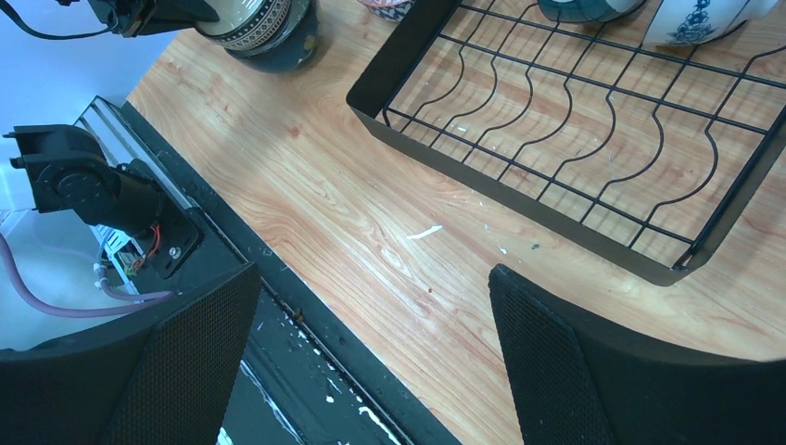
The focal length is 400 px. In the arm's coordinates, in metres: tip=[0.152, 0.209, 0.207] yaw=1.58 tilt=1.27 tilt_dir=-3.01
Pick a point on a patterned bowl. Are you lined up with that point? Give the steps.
Patterned bowl: pixel (247, 27)
Where the gripper would land if lowered straight down: (475, 329)
Offset right in the picture ≈ -0.185 m
Offset up in the picture ≈ 0.291 m
Picture right, in the arm's axes = (cos(yaw), sin(yaw)) = (cos(1.58), sin(1.58)) = (-0.009, 1.000)
Picture up, in the arm's axes = (-sin(yaw), cos(yaw)) = (-1.000, -0.009)
Move = offset right × picture right + offset up × picture up = -0.185 × (-0.009, 1.000) + 0.291 × (-1.000, -0.009) = (-0.289, -0.188) m
Goal = tip + move = (0.152, 0.209) + (-0.289, -0.188) = (-0.137, 0.021) m
Distance to move = √((-0.289)² + (-0.188)²) = 0.345 m
Lined up (within 0.02 m)? 0.345 ≥ 0.02, so no
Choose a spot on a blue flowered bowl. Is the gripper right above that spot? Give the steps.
Blue flowered bowl: pixel (691, 22)
Where the gripper would land if lowered straight down: (475, 329)
Offset right in the picture ≈ 0.173 m
Offset up in the picture ≈ 0.180 m
Picture right, in the arm's axes = (cos(yaw), sin(yaw)) = (cos(1.58), sin(1.58)) = (-0.009, 1.000)
Picture up, in the arm's axes = (-sin(yaw), cos(yaw)) = (-1.000, -0.009)
Move = offset right × picture right + offset up × picture up = 0.173 × (-0.009, 1.000) + 0.180 × (-1.000, -0.009) = (-0.182, 0.171) m
Goal = tip + move = (0.152, 0.209) + (-0.182, 0.171) = (-0.030, 0.380) m
Distance to move = √((-0.182)² + 0.171²) = 0.250 m
Lined up (within 0.02 m)? 0.250 ≥ 0.02, so no
